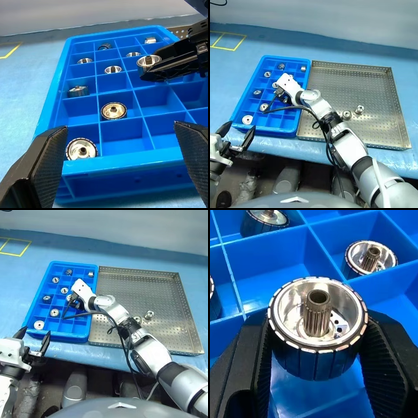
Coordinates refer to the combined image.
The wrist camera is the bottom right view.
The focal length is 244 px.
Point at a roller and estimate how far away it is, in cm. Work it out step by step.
Pixel: (317, 319)
Edge pixels: (318, 277), (318, 380)
Size in the image = 380 - 277 = 103 px
True size: about 3.8 cm
Depth = focal length * true size / size in the image = 244 * 3.8 / 103 = 9.0 cm
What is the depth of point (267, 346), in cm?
8.0
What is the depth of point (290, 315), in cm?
9.1
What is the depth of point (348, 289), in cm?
9.3
